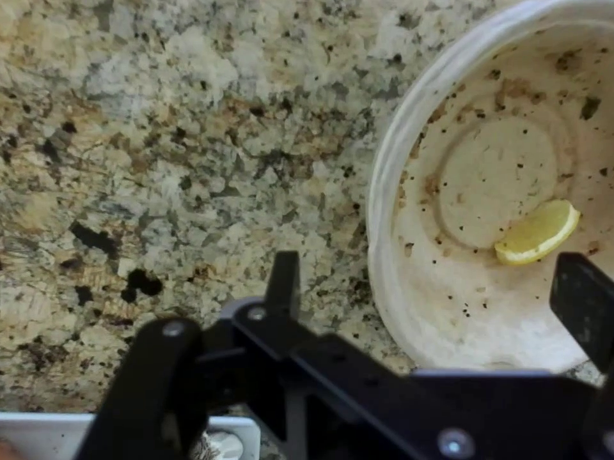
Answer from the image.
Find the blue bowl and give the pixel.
blue bowl not visible

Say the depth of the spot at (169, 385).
0.092 m

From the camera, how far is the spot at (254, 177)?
0.293 m

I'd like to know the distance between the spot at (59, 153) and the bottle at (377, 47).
not visible

